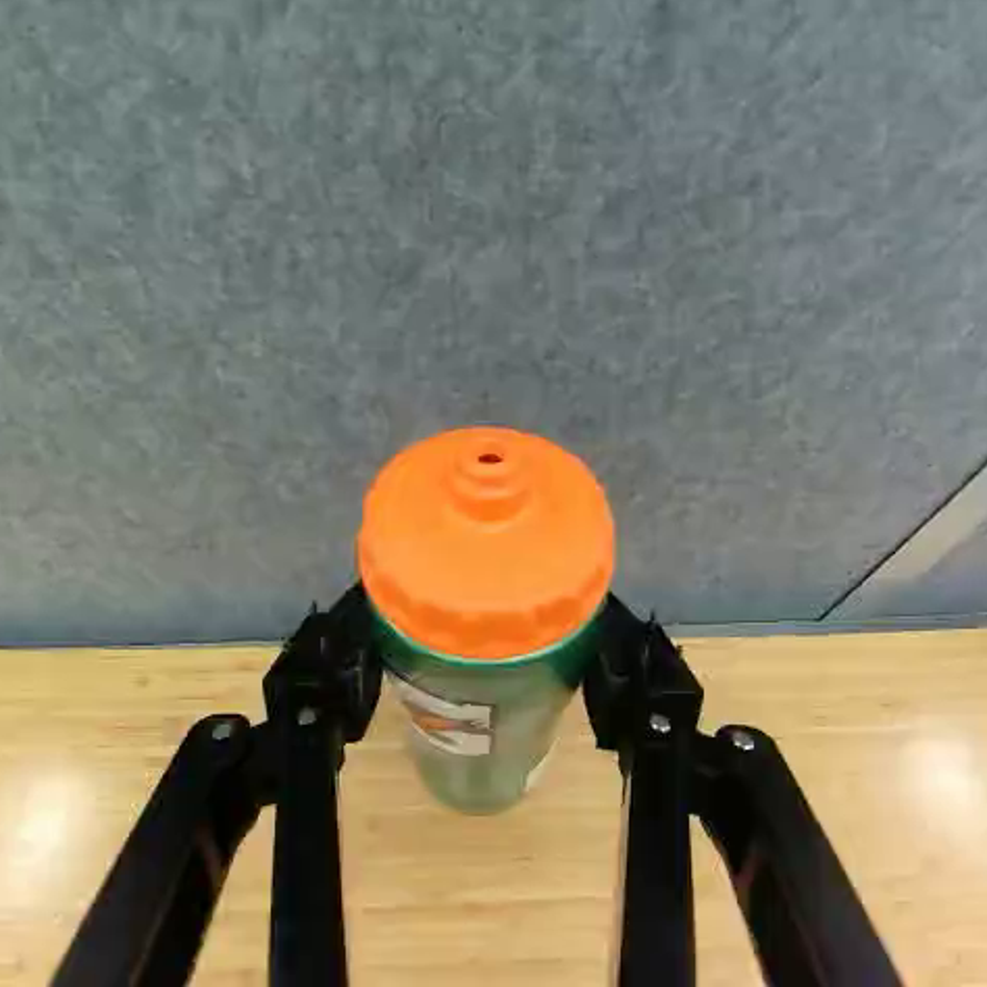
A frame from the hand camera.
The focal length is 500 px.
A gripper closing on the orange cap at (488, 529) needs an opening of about 6.4 cm.
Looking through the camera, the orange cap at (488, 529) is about 11.9 cm away.
